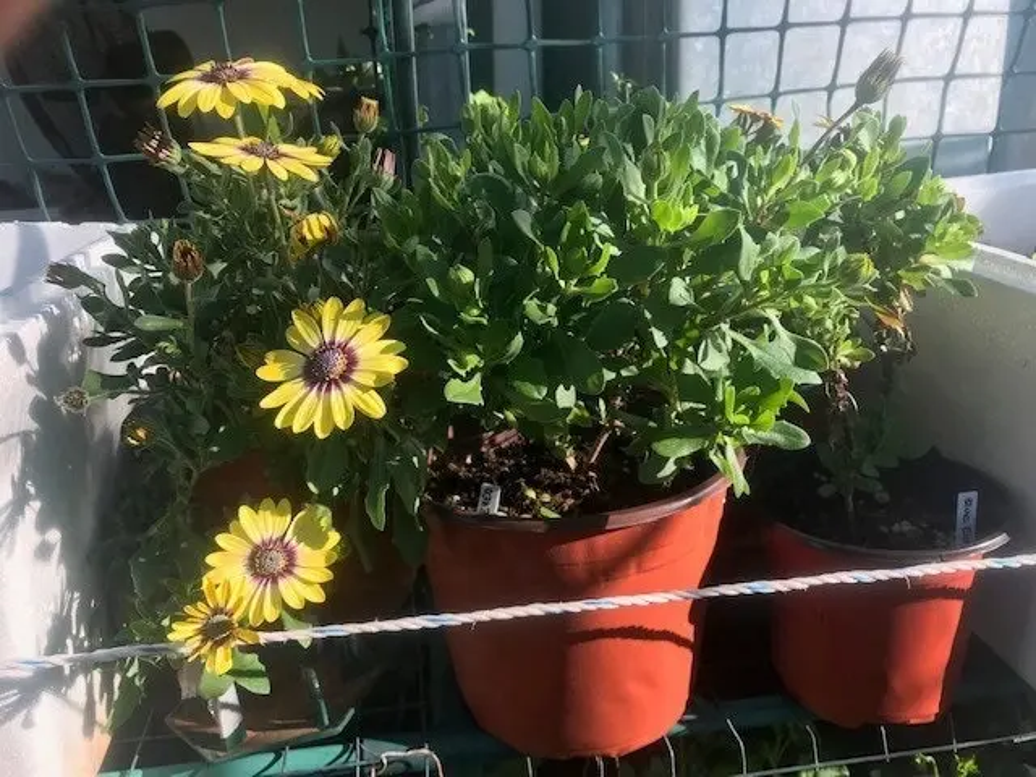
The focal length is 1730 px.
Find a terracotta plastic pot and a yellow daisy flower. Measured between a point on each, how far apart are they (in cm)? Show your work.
Terracotta plastic pot: at (586, 648), depth ≈ 88.7 cm
Yellow daisy flower: at (233, 86), depth ≈ 81.0 cm
Gap across the image ≈ 32.2 cm
Depth gap = 88.7 - 81.0 = 7.7 cm
Total distance = √(gap across the image² + depth gap²) = √(32.2² + 7.7²) = 33.1 cm
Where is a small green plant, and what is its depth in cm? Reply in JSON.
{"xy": [615, 284], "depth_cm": 79.9}
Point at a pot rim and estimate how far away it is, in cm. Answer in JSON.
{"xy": [590, 518], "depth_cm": 83.9}
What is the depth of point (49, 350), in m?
0.864
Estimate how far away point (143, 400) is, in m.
0.877
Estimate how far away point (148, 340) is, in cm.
84.9
